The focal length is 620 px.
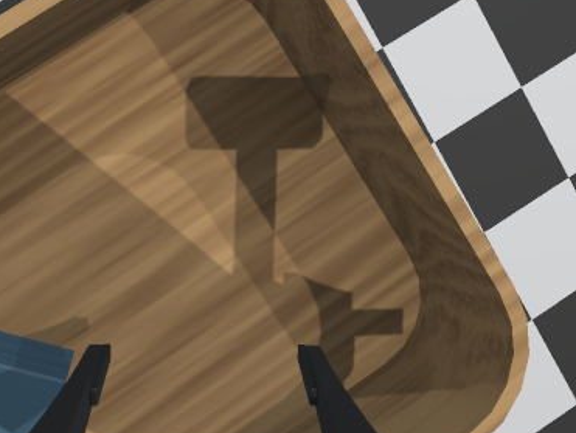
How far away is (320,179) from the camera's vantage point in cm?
26.4

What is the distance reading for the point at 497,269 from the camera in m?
0.21

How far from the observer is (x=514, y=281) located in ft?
0.97

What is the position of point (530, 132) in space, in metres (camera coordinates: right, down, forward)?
(0.107, -0.038, 0.288)

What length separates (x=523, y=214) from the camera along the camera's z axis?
0.29 metres

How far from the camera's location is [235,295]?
0.855 ft

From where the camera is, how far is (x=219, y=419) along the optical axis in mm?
265

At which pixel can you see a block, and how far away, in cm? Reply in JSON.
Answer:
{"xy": [5, 394], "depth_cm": 21.0}

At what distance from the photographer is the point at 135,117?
0.24m

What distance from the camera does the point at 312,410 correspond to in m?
0.28

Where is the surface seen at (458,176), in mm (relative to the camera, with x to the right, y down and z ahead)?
(74, -18, 282)

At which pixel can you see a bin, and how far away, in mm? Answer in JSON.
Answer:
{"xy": [132, 218], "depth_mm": 246}
